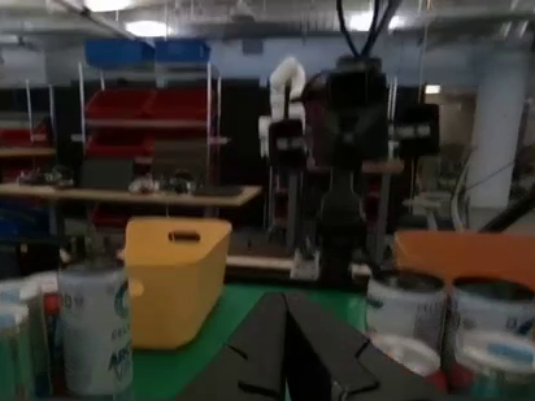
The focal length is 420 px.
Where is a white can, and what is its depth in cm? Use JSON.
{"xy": [91, 280], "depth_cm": 33.1}
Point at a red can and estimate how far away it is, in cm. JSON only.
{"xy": [409, 351], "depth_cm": 28.2}
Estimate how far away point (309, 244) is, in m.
0.908
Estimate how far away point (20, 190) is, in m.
2.812
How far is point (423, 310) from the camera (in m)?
0.301
